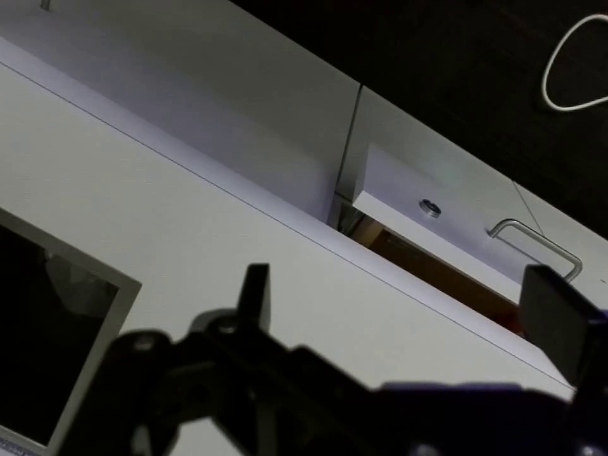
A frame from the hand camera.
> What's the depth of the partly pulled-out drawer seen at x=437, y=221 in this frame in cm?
The partly pulled-out drawer seen at x=437, y=221 sits about 46.1 cm away.
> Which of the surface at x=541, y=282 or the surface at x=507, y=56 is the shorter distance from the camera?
The surface at x=541, y=282 is closer.
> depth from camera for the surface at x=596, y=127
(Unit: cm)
It's about 112.3 cm away.
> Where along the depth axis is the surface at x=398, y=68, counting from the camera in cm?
About 112.3 cm from the camera.
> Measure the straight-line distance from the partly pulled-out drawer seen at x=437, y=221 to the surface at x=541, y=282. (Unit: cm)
It comes to 32.0 cm.
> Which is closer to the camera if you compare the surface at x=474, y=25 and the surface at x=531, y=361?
I'd say the surface at x=531, y=361.
